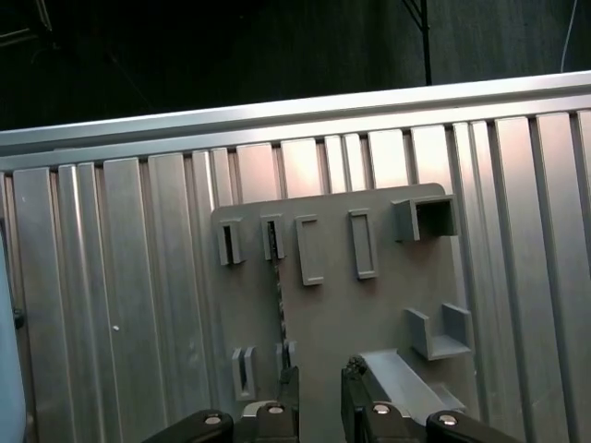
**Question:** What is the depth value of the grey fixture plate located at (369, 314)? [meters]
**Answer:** 0.32

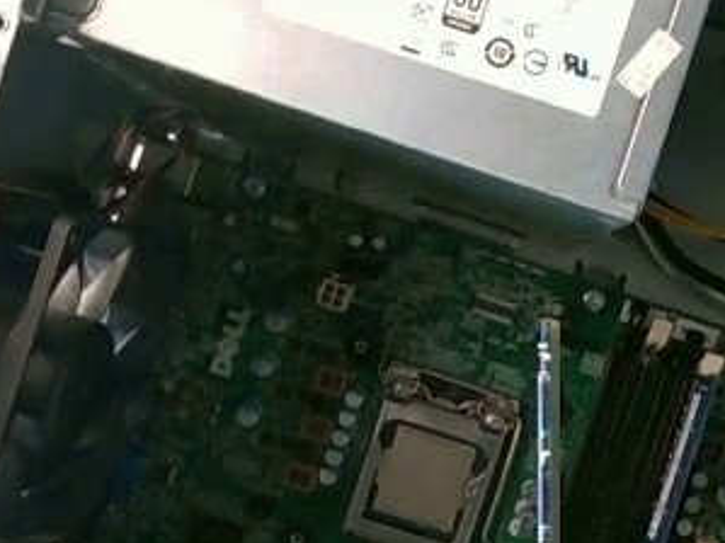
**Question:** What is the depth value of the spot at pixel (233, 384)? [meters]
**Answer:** 0.36

